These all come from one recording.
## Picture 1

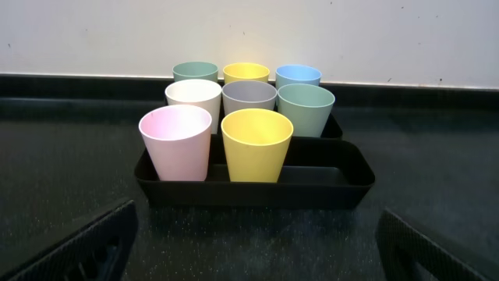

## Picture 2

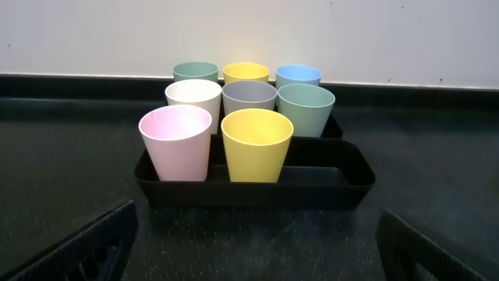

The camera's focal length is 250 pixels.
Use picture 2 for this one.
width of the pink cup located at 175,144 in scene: 2.6 inches
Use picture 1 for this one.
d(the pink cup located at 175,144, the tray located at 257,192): 3.8 inches
